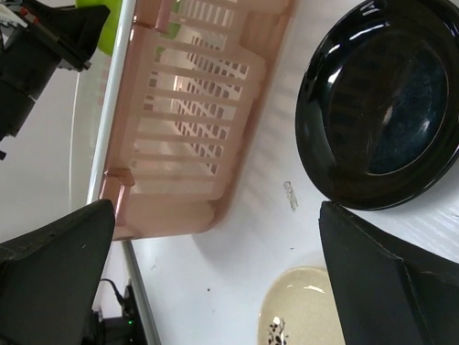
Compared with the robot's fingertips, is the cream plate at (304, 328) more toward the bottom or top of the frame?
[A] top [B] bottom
[B] bottom
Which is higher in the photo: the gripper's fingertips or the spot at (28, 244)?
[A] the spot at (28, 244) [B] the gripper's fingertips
[B] the gripper's fingertips
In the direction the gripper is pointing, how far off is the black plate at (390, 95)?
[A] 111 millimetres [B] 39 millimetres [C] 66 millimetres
[A] 111 millimetres
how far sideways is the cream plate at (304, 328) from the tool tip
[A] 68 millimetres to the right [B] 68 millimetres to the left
[A] 68 millimetres to the right
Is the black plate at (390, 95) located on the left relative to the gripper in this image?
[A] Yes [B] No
[B] No
